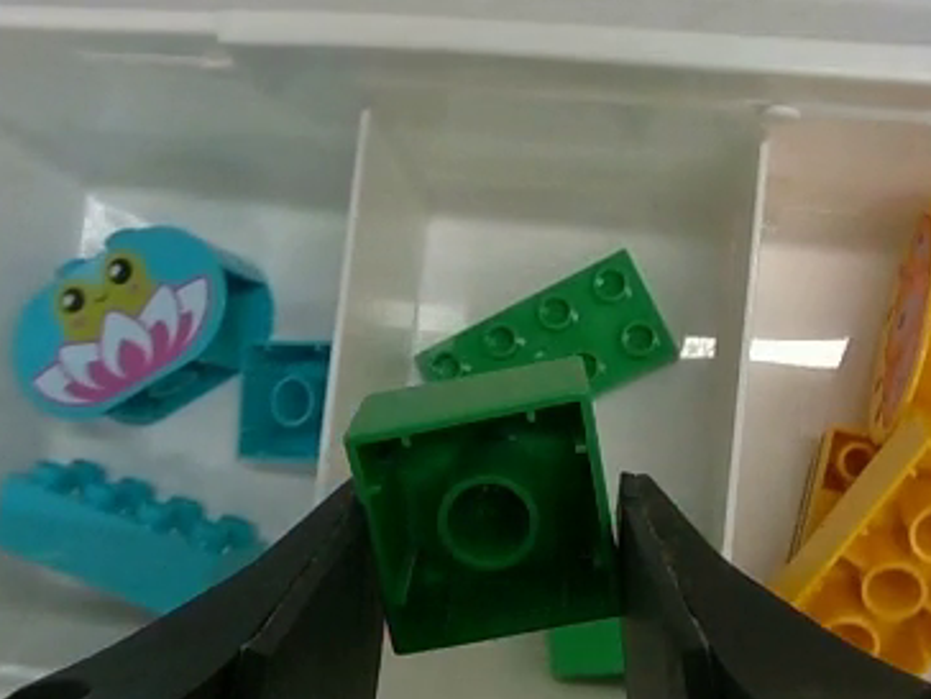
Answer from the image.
In a nearest-first ordering of the green brick seen at x=581, y=654 and the green block seen at x=474, y=469 by distance from the camera, would placing the green block seen at x=474, y=469 first be correct or wrong?
[A] correct
[B] wrong

A

If a radar at the camera scanned the scene, which of the green brick seen at x=581, y=654 or the green block seen at x=474, y=469 would give the shorter echo delay?
[A] the green block
[B] the green brick

A

